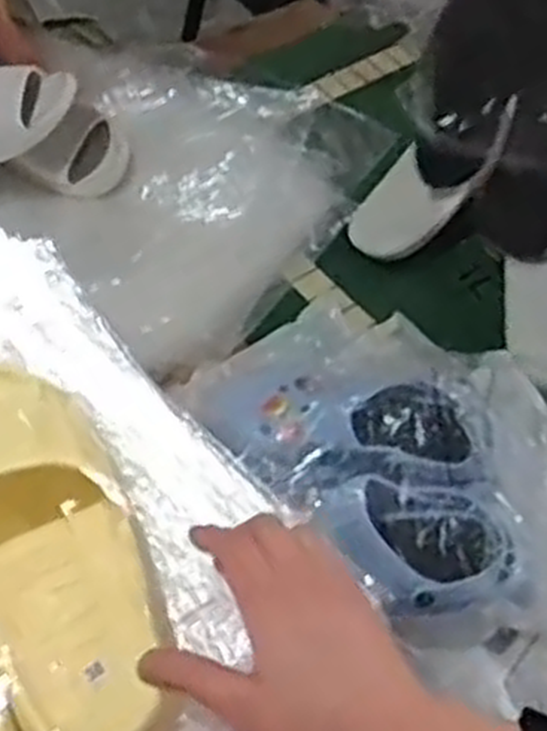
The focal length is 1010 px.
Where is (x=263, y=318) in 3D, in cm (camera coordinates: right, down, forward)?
(-1.1, -5.2, 109.8)

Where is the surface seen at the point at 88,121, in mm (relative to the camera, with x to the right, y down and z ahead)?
(-217, -286, 1160)

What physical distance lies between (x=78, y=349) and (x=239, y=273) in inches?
17.33

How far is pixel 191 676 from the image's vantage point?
509mm

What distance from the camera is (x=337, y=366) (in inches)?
39.01

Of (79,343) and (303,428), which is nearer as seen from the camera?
(79,343)

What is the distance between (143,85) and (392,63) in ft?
1.169

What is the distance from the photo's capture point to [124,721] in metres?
0.552

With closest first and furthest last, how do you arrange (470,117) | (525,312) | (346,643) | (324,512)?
(346,643), (324,512), (470,117), (525,312)

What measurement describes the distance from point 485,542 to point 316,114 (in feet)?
2.156

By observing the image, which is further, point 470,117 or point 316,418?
point 470,117

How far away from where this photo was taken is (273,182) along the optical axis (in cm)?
115.5

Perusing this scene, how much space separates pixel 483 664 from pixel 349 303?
1.309 ft

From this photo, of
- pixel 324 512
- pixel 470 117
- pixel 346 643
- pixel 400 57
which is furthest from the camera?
pixel 400 57

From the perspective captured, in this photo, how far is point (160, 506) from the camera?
0.620 metres

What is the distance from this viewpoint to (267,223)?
1136 mm

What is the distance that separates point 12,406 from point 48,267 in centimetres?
15.4

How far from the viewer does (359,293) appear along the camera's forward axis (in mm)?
1135

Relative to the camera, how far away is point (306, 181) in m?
1.177

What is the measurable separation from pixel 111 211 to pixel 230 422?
0.338 meters

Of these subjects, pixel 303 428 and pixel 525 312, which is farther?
pixel 525 312

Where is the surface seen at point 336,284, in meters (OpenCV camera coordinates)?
(0.069, -0.091, 1.125)

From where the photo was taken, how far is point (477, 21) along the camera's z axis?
0.954 metres
